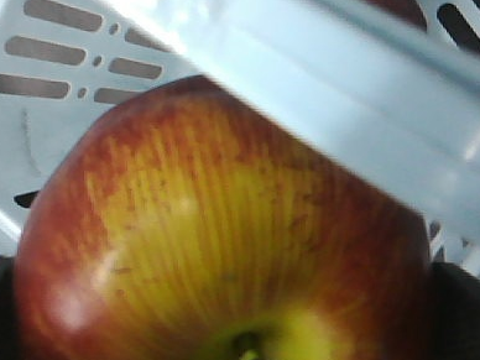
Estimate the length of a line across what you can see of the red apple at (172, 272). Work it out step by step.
Actual span ≈ 7.0 cm
Edge pixels: (15, 272), (429, 272)
Span in pixels = 429 − 15 = 414 px
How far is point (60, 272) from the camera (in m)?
0.095
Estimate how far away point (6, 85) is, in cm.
23.4
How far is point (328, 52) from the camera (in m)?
0.069
